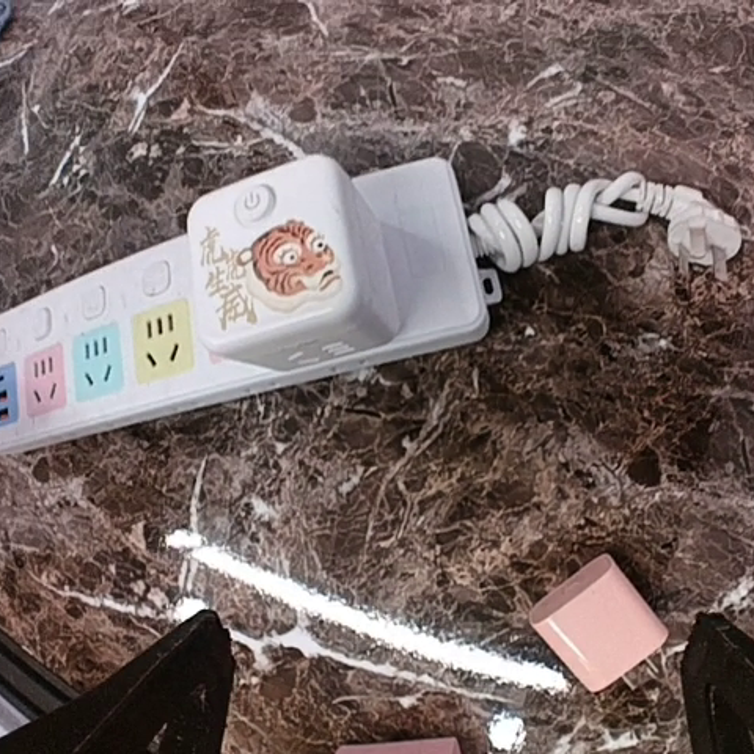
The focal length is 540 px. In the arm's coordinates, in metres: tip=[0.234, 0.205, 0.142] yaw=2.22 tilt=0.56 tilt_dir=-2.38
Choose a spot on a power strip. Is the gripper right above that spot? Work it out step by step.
Power strip: at (104, 352)
Spot straight below the gripper: (482, 532)
Error right in the picture ≈ -0.179 m
Error up in the picture ≈ 0.078 m
Picture right, in the arm's axes = (cos(yaw), sin(yaw)) = (cos(2.22), sin(2.22)) = (-0.605, 0.797)
Picture up, in the arm's axes = (-sin(yaw), cos(yaw)) = (-0.797, -0.605)
Move = error right * picture right + error up * picture up = -0.179 * (-0.605, 0.797) + 0.078 * (-0.797, -0.605) = (0.046, -0.190) m
Target = tip + move = (0.234, 0.205) + (0.046, -0.190) = (0.280, 0.015) m
Distance to move = sqrt(0.046^2 + (-0.190)^2) = 0.195 m
Lined up (within 0.02 m)? 0.195 >= 0.02, so no
